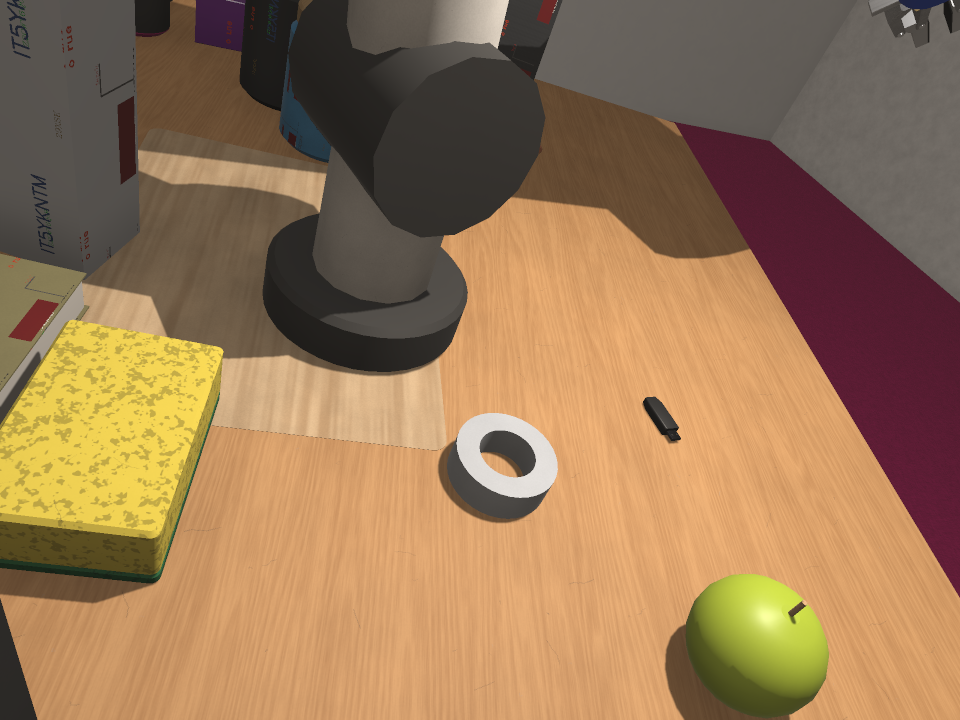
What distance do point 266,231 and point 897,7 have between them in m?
0.52

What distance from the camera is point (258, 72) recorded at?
0.58 metres

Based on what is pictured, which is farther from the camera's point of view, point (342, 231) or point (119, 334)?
point (342, 231)

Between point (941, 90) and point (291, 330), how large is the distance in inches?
157.36

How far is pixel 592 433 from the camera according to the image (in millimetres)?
423

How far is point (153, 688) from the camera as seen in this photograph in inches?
9.76

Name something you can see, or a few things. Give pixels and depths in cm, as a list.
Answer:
- sponge (104, 452): 27.0 cm
- plug (661, 418): 44.4 cm

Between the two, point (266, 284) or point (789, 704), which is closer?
point (789, 704)

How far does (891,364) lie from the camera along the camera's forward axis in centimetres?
255.1

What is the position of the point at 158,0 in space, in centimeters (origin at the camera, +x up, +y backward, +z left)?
(33.0, -61.9, 29.5)

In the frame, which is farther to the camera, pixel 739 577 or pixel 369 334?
pixel 369 334

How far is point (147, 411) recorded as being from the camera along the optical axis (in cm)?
29.0

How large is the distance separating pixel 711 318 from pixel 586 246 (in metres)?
0.12

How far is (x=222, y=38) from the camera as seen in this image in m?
0.66

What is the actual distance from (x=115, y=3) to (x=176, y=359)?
0.18 m

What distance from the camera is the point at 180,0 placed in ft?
2.37

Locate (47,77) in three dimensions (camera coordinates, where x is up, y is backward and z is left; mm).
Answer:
(130, -310, 199)

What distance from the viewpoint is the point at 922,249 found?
11.144ft
